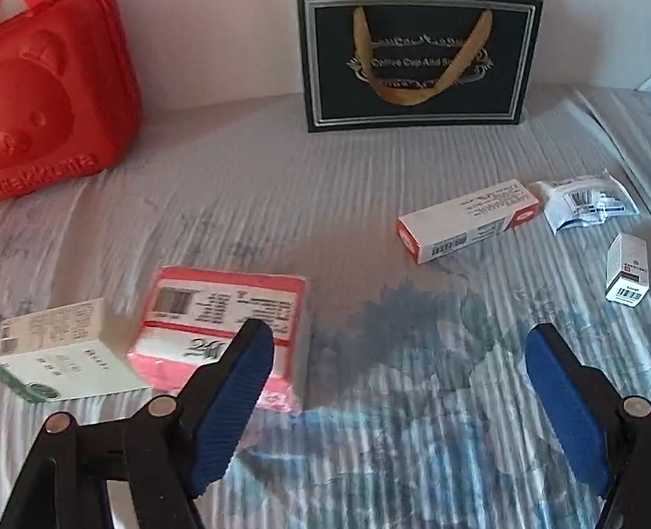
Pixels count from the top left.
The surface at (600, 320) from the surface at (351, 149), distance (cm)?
31.8 centimetres

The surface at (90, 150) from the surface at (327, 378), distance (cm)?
38.9 centimetres

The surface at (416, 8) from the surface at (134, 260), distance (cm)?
38.1 centimetres

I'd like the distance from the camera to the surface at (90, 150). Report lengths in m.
0.414 metres

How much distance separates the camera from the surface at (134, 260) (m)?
0.361 metres

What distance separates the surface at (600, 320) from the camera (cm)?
26.6 centimetres

